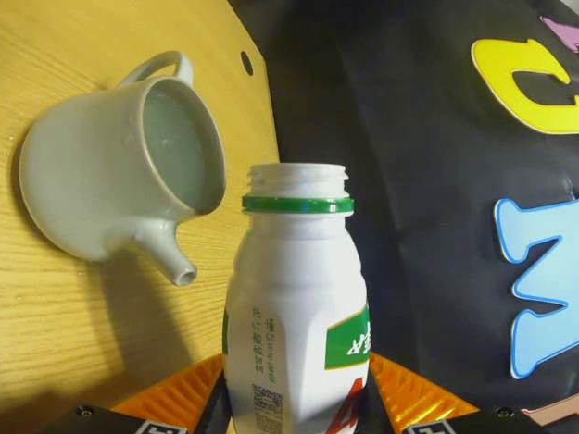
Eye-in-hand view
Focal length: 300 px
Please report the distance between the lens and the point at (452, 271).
40.1 centimeters or so.
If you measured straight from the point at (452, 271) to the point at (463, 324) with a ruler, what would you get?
Looks like 10.1 centimeters.
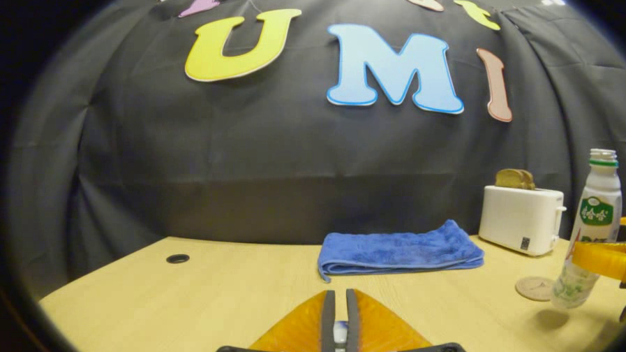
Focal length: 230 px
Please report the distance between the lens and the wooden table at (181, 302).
25.4 centimeters or so.
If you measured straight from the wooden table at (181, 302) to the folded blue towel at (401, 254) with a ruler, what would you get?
Looks like 41.3 centimeters.
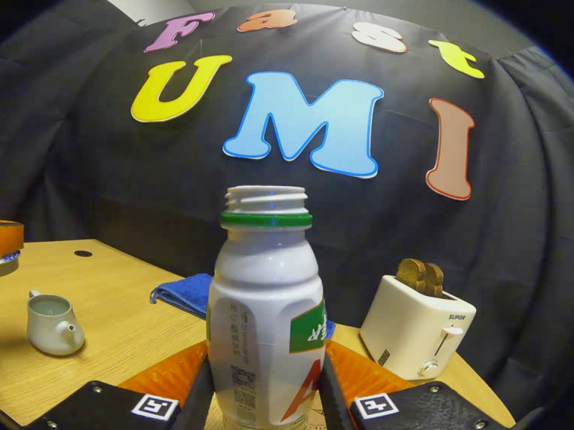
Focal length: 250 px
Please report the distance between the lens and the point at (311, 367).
8.4 centimeters or so.
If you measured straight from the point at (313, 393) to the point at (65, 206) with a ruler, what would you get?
Looks like 88.6 centimeters.
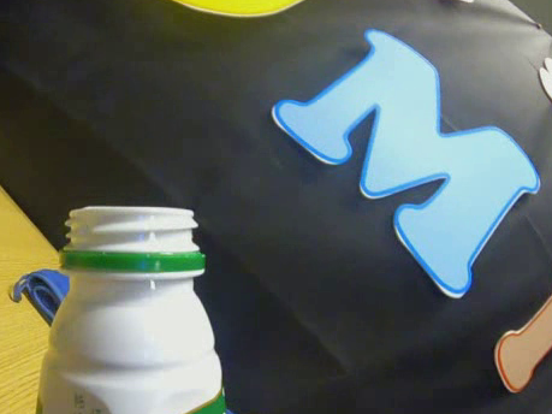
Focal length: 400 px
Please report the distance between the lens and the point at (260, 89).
50.1 centimeters or so.
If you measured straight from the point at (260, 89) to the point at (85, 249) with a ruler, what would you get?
Looks like 46.4 centimeters.
